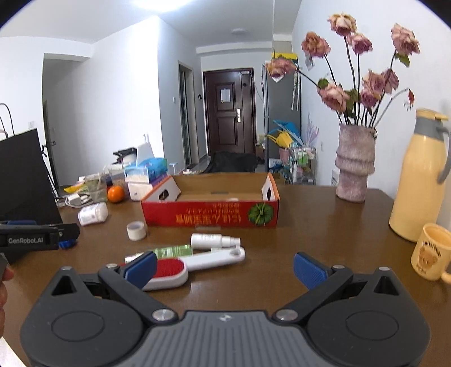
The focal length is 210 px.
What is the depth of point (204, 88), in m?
4.397
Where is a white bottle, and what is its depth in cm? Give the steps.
Position in the image: (201, 241)
Opposite edges: (190, 241), (240, 242)
Size in pixels = √((240 - 190)² + (242 - 241)²) = 50 px
Actual size ≈ 9.6 cm
Depth = focal length × actual size / size in pixels = 210 × 9.6 / 50 = 40.3 cm
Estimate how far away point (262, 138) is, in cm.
447.7
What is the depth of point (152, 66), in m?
2.372
